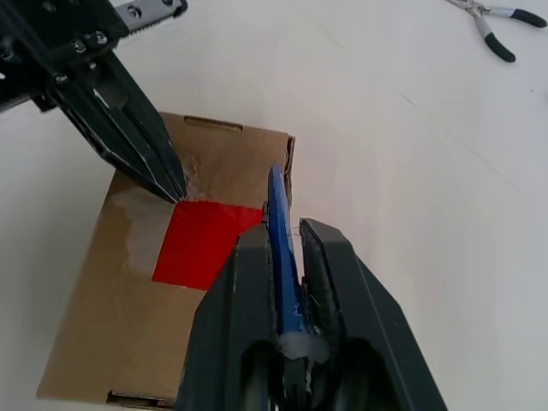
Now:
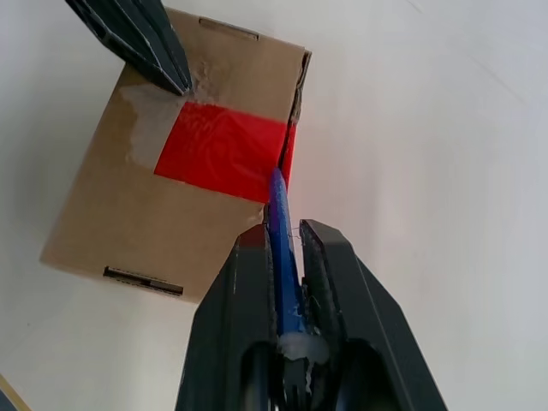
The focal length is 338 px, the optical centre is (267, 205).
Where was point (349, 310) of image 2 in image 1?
on the gripper
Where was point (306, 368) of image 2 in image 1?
on the gripper
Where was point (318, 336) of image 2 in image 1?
on the gripper
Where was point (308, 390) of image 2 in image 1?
on the gripper
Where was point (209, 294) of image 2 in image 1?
on the gripper
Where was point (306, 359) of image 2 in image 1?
on the gripper
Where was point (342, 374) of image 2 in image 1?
on the gripper
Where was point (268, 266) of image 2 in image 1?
on the gripper
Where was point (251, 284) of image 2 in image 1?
on the gripper
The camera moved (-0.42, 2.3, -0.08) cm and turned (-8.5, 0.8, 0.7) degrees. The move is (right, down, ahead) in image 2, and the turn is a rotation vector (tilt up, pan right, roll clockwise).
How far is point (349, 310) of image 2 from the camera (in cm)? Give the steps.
Match in image 1: it moves with the camera, so can't triangulate
Depth by eye ≈ 6.0 cm
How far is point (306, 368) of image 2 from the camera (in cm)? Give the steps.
Match in image 1: it moves with the camera, so can't triangulate
Depth by eye ≈ 6.0 cm
